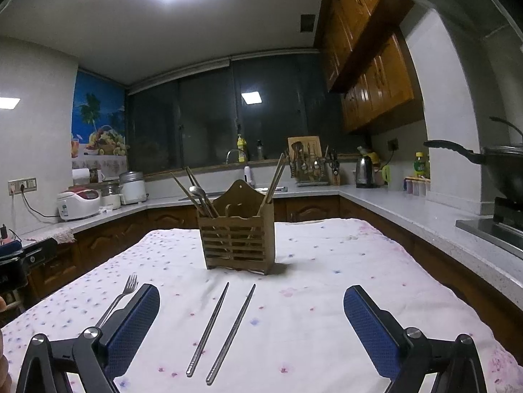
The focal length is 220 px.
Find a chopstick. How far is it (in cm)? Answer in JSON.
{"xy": [218, 362], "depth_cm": 21.2}
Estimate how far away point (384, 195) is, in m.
0.998
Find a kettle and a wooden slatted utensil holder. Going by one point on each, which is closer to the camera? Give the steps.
Kettle: at (364, 168), depth ≈ 135.3 cm
Wooden slatted utensil holder: at (238, 240), depth ≈ 43.9 cm
Depths: 43.9 < 135.3
Closer: wooden slatted utensil holder
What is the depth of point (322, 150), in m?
1.975
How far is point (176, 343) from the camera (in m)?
0.241
